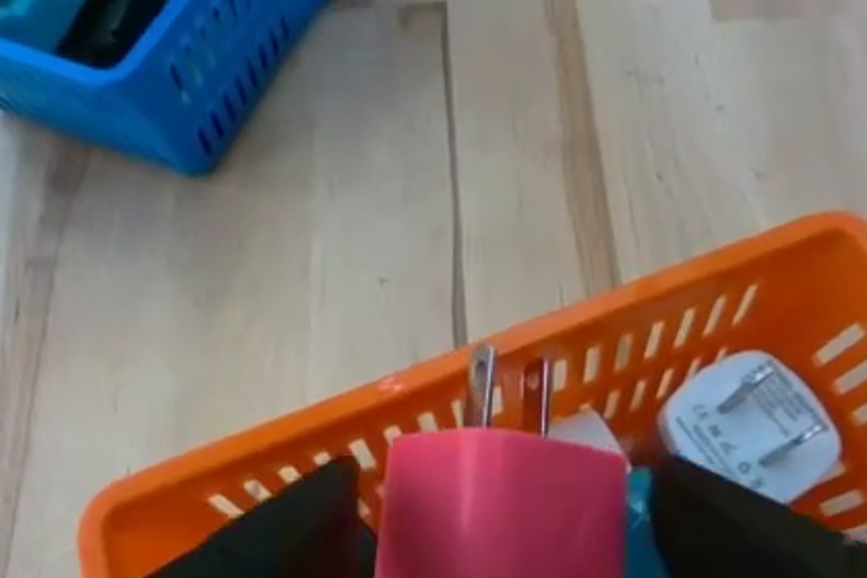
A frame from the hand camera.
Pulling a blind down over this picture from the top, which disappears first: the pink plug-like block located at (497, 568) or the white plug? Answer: the white plug
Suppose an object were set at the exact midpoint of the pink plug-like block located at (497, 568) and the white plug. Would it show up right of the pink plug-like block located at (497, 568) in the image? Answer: yes
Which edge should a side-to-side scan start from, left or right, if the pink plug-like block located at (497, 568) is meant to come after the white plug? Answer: right
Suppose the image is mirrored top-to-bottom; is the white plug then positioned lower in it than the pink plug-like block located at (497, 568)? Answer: yes
